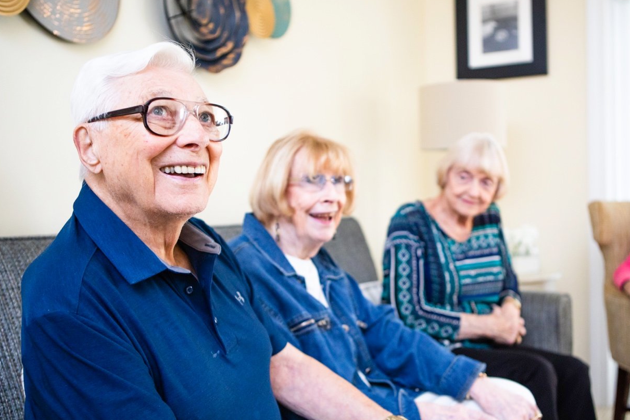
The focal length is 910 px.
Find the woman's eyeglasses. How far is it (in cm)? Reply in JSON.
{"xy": [323, 180], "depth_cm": 214.2}
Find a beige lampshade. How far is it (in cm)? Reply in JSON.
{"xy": [460, 112], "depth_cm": 322.9}
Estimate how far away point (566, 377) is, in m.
2.40
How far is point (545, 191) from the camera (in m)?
3.60
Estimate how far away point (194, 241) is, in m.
1.76
